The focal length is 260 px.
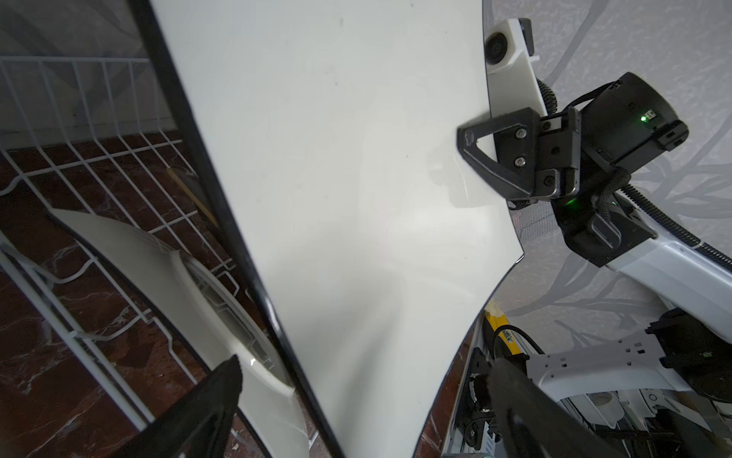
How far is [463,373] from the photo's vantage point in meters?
0.597

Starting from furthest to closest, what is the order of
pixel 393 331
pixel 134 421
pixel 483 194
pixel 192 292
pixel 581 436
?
pixel 134 421, pixel 483 194, pixel 192 292, pixel 393 331, pixel 581 436

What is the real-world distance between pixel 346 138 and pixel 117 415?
362mm

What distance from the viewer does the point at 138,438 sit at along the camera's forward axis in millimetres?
61

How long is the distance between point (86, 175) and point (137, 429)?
11.62 inches

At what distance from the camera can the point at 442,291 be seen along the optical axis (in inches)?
6.30

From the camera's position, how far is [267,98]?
0.209 ft

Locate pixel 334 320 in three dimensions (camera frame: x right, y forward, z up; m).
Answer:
(-0.011, 0.096, -0.032)

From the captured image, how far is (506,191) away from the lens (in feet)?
0.677

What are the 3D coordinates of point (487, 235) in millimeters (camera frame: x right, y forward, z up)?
(95, 200, -5)

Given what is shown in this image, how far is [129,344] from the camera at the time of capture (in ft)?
0.945

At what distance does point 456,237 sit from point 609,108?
18.7 centimetres

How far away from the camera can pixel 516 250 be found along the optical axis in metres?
0.233

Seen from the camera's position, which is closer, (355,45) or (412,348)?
(355,45)

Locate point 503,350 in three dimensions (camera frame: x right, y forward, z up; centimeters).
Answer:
(37.5, 69.3, -30.8)

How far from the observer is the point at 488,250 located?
20.1 cm

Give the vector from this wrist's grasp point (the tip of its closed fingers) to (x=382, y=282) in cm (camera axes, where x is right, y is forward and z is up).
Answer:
(0.9, 2.7, 2.7)

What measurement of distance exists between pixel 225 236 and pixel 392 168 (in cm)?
8.5

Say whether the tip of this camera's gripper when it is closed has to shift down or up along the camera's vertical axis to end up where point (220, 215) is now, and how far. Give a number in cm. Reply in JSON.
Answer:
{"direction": "up", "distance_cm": 5.4}

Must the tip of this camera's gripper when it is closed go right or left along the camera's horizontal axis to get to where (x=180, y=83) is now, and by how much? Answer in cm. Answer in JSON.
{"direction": "left", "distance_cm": 3.5}

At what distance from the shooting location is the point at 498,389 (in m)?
0.088

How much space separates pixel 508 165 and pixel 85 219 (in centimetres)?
29.0

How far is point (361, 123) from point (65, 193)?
1.375 ft

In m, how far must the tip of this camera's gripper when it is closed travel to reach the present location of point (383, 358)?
0.025

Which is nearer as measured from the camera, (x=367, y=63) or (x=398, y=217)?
(x=367, y=63)

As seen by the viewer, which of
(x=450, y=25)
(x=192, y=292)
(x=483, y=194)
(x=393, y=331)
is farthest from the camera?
(x=483, y=194)

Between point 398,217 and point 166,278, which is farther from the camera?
point 166,278
